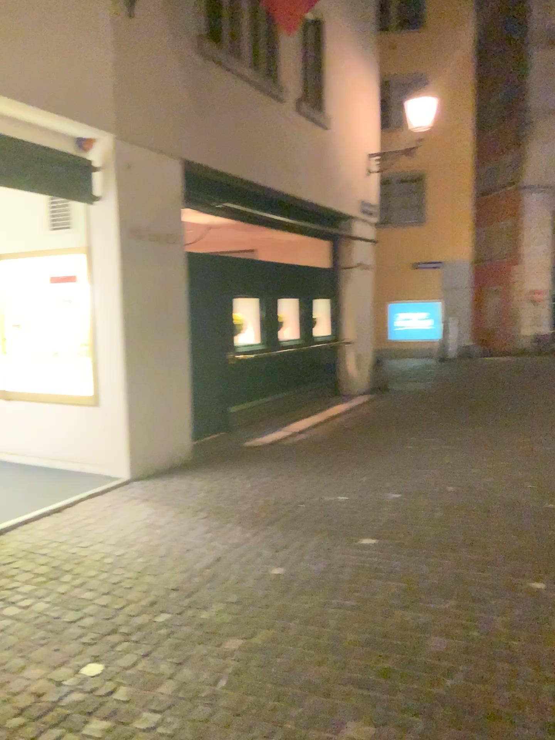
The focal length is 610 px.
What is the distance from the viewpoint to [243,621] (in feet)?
10.2

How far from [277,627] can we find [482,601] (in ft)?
3.53

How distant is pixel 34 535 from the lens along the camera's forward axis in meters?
4.35

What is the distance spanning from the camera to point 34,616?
3264 mm

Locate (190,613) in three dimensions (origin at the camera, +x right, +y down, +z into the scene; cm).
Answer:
(-45, 133, 326)

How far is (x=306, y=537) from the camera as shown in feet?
13.9

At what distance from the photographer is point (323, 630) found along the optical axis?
2963 millimetres

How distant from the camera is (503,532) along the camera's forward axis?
409 cm

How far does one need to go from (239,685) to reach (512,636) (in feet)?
4.17

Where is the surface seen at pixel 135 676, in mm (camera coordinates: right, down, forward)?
(-616, 1380, 2695)

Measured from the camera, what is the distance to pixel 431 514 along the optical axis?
448cm

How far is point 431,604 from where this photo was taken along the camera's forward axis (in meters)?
3.17

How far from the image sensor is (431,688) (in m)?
2.47

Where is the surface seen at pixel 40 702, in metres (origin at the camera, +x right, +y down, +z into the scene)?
(-0.98, 1.42, 2.57)
